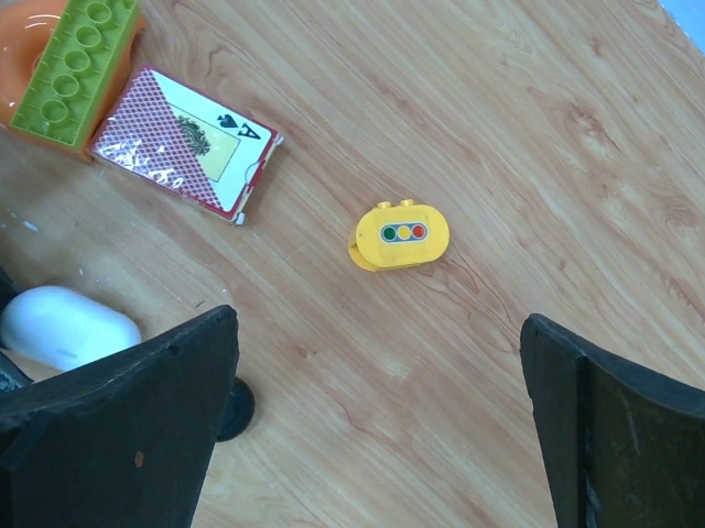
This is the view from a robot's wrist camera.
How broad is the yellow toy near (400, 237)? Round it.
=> 0.04 meters
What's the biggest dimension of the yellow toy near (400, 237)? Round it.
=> 0.07 meters
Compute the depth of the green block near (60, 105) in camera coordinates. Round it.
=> 0.26 meters
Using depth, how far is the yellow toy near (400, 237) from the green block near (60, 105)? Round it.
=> 0.21 meters
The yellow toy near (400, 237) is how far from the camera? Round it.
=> 0.30 meters
